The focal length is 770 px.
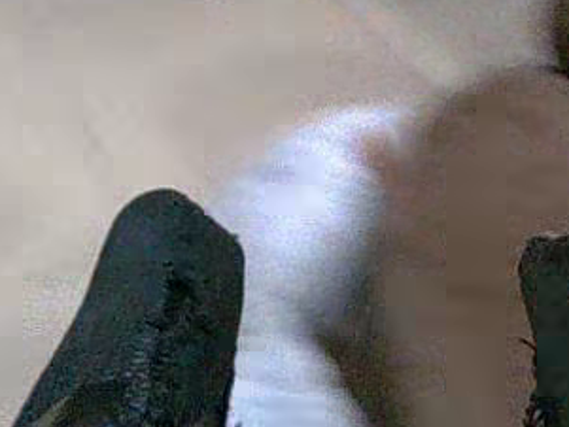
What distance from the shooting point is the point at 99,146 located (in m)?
1.071

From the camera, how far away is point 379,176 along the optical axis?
1.856ft

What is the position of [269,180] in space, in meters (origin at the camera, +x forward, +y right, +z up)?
(0.561, -0.010, 0.024)

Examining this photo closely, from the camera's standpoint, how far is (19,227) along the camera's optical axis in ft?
3.108

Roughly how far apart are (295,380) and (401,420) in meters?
0.071

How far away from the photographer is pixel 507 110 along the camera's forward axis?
569 millimetres

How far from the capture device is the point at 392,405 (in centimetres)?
43.2

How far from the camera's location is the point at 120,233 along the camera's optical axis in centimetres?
8.8

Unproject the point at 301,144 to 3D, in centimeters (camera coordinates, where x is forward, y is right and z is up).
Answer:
(59.6, 1.4, 5.3)

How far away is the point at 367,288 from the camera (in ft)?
1.638

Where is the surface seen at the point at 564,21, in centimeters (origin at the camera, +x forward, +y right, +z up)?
(60.6, 22.7, 15.5)

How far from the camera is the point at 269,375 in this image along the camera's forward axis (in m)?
0.395

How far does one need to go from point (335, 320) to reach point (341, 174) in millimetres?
120

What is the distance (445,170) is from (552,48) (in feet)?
0.653

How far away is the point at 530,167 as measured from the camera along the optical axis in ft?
1.646
